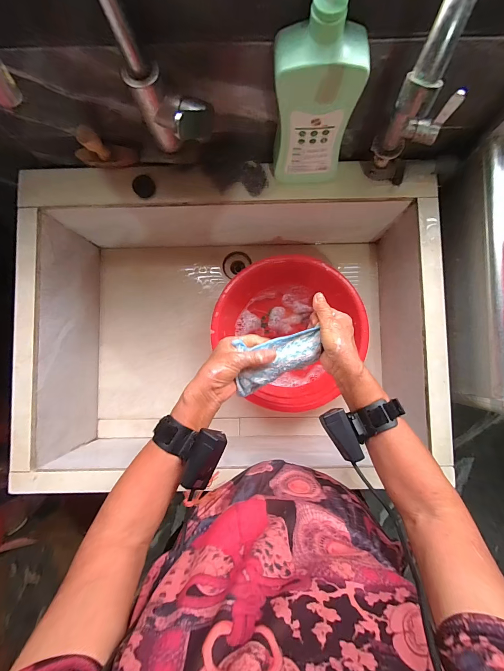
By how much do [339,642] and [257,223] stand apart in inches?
25.89

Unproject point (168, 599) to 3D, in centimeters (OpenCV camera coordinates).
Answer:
(-6.8, 21.8, 24.6)

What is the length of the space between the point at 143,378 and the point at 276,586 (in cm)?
52.7

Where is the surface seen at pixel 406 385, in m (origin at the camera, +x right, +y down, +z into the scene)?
(0.300, 0.098, 0.565)

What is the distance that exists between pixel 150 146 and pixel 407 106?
39.1cm

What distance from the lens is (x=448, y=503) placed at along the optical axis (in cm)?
31.5

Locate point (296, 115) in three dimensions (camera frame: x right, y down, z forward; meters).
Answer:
(0.058, -0.284, 0.393)

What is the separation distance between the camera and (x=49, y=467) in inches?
20.50

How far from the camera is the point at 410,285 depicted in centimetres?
54.5

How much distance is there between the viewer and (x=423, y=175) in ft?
1.673

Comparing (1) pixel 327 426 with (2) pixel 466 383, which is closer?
(1) pixel 327 426

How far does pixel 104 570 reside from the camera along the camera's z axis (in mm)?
280

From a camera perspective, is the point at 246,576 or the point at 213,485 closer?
the point at 246,576

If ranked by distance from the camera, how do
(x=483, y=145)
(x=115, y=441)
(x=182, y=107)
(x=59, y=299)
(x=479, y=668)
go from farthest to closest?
(x=115, y=441), (x=59, y=299), (x=483, y=145), (x=182, y=107), (x=479, y=668)

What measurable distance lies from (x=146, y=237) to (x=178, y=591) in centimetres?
62.5

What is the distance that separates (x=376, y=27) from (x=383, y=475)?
521 mm

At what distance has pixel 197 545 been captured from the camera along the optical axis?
1.002 ft

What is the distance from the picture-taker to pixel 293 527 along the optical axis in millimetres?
316

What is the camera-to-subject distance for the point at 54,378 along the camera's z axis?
56.7 centimetres

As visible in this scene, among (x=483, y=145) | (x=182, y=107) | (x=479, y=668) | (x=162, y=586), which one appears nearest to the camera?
(x=479, y=668)

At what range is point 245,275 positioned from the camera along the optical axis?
2.008ft

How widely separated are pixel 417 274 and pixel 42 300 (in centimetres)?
66.2

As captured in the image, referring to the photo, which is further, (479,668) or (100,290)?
(100,290)
